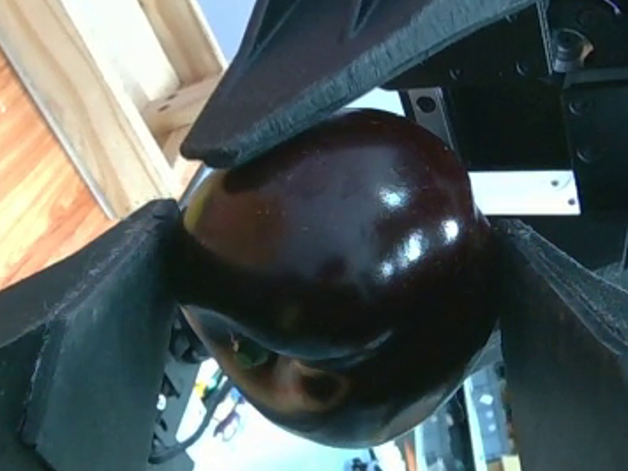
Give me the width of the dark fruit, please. Close to 5.4 centimeters.
